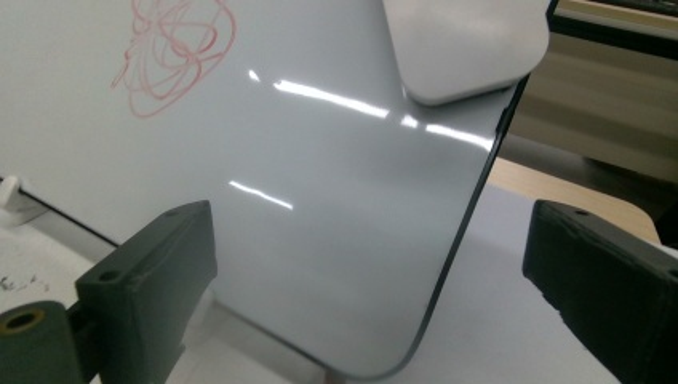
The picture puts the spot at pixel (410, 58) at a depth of 15.7 cm.
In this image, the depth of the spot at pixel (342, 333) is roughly 17.0 cm.
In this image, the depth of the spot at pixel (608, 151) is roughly 128.4 cm.
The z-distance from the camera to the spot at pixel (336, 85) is 18.1 cm.
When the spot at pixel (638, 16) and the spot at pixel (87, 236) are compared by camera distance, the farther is the spot at pixel (638, 16).
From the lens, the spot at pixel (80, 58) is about 23.1 cm away.
